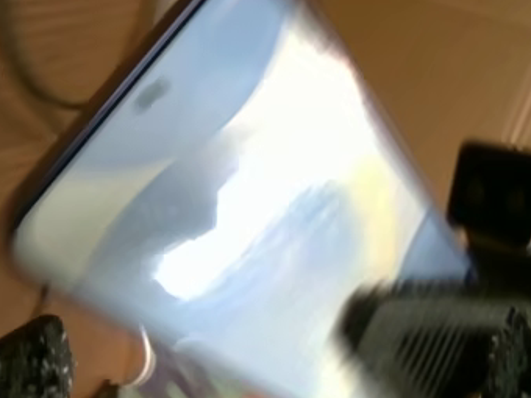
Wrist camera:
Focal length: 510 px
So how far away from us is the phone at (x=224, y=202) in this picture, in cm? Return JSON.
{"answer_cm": 10.9}

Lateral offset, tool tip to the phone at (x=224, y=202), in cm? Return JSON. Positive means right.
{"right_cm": -1.3}

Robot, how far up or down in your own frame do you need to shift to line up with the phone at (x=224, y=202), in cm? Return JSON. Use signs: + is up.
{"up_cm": 1.7}

